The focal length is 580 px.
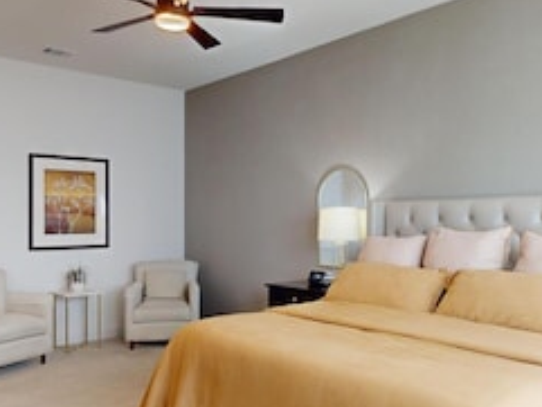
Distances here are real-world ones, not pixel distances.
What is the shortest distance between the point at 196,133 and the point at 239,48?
1.78m

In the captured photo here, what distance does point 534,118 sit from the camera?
3721 mm

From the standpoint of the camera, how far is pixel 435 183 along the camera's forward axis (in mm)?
4306

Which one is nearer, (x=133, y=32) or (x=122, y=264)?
(x=133, y=32)

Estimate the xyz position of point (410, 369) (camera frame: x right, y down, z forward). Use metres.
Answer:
(0.53, 0.63, 2.15)

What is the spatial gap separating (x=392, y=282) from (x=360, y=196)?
1439 mm

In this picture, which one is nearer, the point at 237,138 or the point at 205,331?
the point at 205,331

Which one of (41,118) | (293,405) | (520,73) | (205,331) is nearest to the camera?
(293,405)

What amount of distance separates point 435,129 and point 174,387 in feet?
8.77

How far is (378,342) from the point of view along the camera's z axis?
2.61 metres

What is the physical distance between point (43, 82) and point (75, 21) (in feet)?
5.04

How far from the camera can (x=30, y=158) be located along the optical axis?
5.92 meters

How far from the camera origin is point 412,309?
3.34 meters

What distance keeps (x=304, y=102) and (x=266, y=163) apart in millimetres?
775

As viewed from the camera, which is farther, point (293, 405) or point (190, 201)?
point (190, 201)

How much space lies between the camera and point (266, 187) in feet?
19.2

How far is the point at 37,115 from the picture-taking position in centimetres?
595

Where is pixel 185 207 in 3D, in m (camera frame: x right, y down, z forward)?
(-1.01, 0.06, 7.04)

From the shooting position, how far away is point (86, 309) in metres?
6.23

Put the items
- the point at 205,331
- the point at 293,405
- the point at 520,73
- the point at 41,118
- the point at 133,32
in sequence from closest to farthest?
the point at 293,405, the point at 205,331, the point at 520,73, the point at 133,32, the point at 41,118

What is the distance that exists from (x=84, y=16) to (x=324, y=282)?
2.82 m

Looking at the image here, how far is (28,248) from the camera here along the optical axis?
19.4 feet

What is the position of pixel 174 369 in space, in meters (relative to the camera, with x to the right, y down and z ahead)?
(-0.49, 0.86, 2.98)
